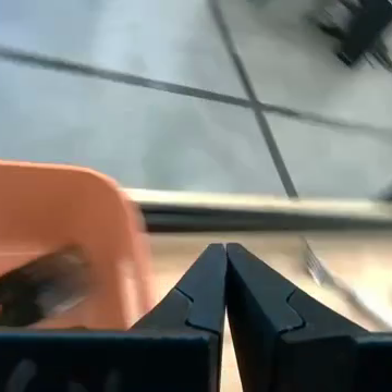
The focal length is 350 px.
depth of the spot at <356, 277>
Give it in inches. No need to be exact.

15 inches

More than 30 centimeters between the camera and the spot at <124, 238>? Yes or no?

no

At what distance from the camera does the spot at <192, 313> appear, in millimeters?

63 millimeters

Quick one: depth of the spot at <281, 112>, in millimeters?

2231 millimeters

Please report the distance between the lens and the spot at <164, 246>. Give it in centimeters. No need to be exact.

30 centimeters

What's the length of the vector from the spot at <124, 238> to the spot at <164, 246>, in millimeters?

92 millimeters

